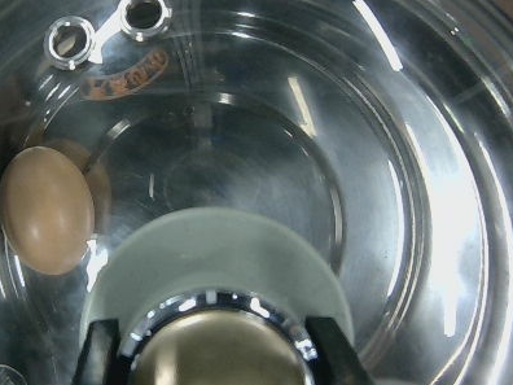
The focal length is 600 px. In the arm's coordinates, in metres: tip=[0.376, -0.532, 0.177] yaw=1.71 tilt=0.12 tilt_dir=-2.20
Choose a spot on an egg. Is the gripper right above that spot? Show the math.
Egg: pixel (47, 205)
Where the gripper would land: (211, 356)
Offset right in the picture ≈ -0.073 m
Offset up in the picture ≈ 0.028 m
Picture right, in the arm's axes = (cos(yaw), sin(yaw)) = (cos(1.71), sin(1.71)) = (-0.139, 0.990)
Picture up, in the arm's axes = (-sin(yaw), cos(yaw)) = (-0.990, -0.139)
Move = offset right × picture right + offset up × picture up = -0.073 × (-0.139, 0.990) + 0.028 × (-0.990, -0.139) = (-0.018, -0.076) m
Target = tip + move = (0.376, -0.532) + (-0.018, -0.076) = (0.358, -0.608) m
Length of the move = √((-0.018)² + (-0.076)²) = 0.078 m
Lined up (within 0.02 m)? 0.078 ≥ 0.02, so no
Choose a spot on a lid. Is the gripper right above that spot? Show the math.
Lid: pixel (386, 112)
Where the gripper would land: (211, 356)
Offset right in the picture ≈ 0.068 m
Offset up in the picture ≈ 0.066 m
Picture right, in the arm's axes = (cos(yaw), sin(yaw)) = (cos(1.71), sin(1.71)) = (-0.139, 0.990)
Picture up, in the arm's axes = (-sin(yaw), cos(yaw)) = (-0.990, -0.139)
Move = offset right × picture right + offset up × picture up = 0.068 × (-0.139, 0.990) + 0.066 × (-0.990, -0.139) = (-0.075, 0.058) m
Target = tip + move = (0.376, -0.532) + (-0.075, 0.058) = (0.301, -0.474) m
Length of the move = √((-0.075)² + 0.058²) = 0.095 m
Lined up (within 0.02 m)? 0.095 ≥ 0.02, so no
